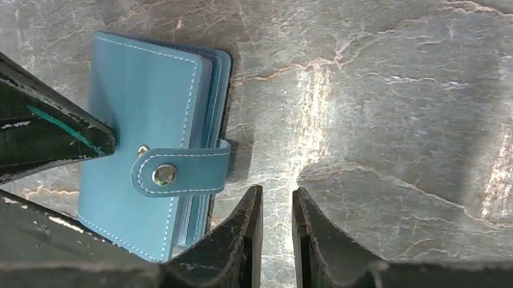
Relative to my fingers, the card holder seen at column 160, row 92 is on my left.
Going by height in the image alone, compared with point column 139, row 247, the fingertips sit higher.
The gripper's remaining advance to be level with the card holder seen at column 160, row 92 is 2.0 inches.
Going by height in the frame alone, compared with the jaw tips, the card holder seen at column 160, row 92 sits higher.
